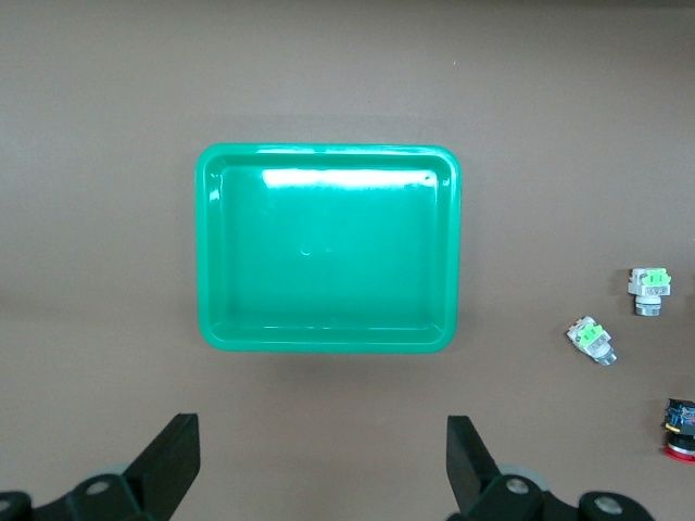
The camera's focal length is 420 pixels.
Question: What is the depth gap between the gripper fingertips and the tray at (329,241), along the approach direction only? In mm, please.
Answer: 401 millimetres more.

